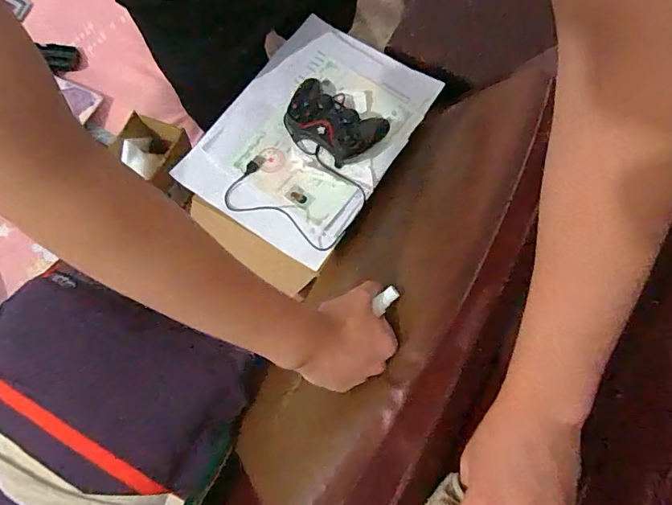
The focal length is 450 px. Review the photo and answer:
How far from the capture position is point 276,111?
27.55 inches

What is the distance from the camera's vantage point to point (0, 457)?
1.804 ft

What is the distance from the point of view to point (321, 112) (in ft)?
2.157

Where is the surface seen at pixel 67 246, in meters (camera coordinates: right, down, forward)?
(-0.174, -0.004, 0.290)

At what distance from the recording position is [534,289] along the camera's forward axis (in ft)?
1.052

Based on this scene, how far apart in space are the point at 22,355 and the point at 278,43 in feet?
2.075

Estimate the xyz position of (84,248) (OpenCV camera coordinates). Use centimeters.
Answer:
(-16.7, -0.2, 29.6)

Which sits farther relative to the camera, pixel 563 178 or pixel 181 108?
pixel 181 108

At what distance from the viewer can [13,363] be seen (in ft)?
2.035

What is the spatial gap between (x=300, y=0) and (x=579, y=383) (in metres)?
0.743

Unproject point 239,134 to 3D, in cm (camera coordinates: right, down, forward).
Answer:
(-14.8, -18.1, 68.7)

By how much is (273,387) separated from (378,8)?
1.314m

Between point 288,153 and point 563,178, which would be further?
point 288,153

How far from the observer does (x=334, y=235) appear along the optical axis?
65.4cm

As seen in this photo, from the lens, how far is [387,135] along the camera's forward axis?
688 millimetres

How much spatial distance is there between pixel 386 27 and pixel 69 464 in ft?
5.026

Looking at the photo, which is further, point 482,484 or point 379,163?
point 379,163

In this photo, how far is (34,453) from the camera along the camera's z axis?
1.784 ft

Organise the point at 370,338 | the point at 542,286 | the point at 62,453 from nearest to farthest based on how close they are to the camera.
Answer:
the point at 542,286 < the point at 370,338 < the point at 62,453

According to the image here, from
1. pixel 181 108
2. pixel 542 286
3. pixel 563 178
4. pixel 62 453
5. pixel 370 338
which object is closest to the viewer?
pixel 563 178

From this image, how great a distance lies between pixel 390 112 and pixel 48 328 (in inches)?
24.04

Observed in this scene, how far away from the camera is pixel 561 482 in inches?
12.28

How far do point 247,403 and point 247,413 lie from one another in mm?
15
